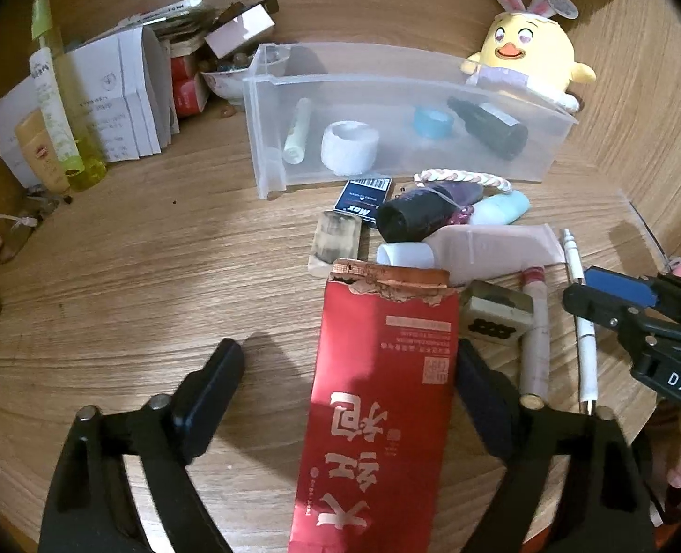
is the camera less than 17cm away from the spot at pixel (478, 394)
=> Yes.
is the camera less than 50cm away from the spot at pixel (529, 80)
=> Yes.
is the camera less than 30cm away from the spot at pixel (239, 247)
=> Yes.
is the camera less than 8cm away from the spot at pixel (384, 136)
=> No.
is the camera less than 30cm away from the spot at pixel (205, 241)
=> Yes.
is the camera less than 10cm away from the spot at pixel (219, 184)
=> No.
